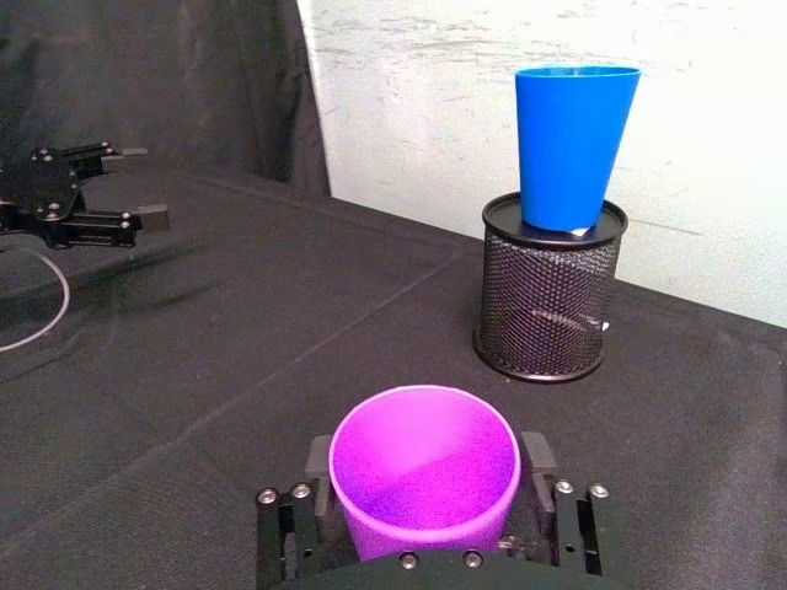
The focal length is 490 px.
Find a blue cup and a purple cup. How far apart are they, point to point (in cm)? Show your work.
Blue cup: pixel (572, 110), depth ≈ 23.8 cm
Purple cup: pixel (424, 461), depth ≈ 20.0 cm
Offset across the image ≈ 17.7 cm
Depth offset = 23.8 − 20.0 = 3.8 cm
Straight-line distance = √(offset across the image² + depth offset²) = √(17.7² + 3.8²) = 18.1 cm
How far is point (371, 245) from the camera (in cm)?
50.4
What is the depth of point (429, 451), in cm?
19.8
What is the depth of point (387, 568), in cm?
10.1
